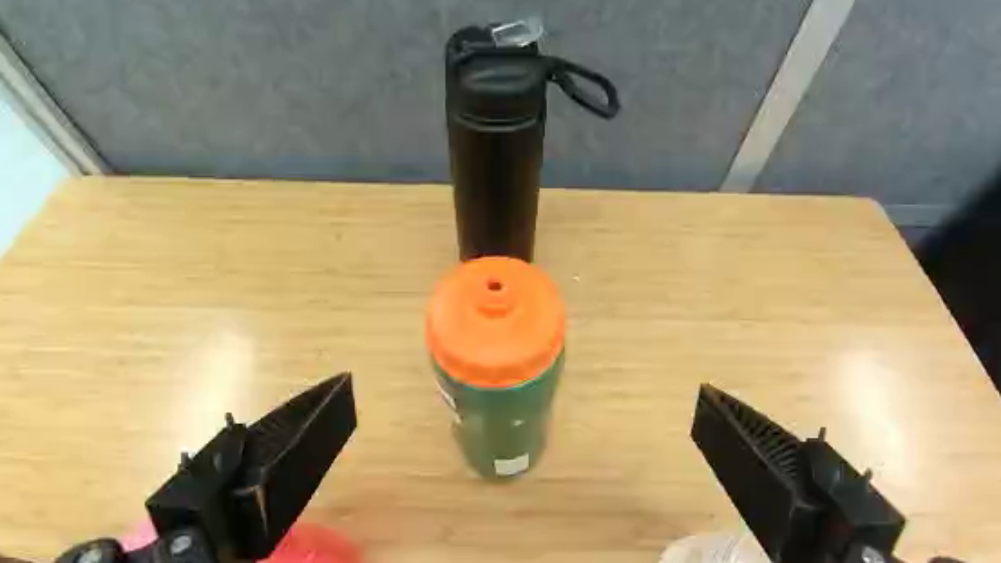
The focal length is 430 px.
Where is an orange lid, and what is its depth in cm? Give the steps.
Pixel: (496, 306)
Endpoints: (426, 322), (563, 322)
Size in the image = 563 - 426 = 137 px
Physical size ≈ 6.5 cm
Depth = focal length × physical size / size in the image = 430 × 6.5 / 137 = 20.4 cm
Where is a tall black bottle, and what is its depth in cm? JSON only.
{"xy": [500, 75], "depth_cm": 26.4}
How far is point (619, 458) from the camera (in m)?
0.362
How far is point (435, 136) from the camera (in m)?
0.529
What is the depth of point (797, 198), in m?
0.556
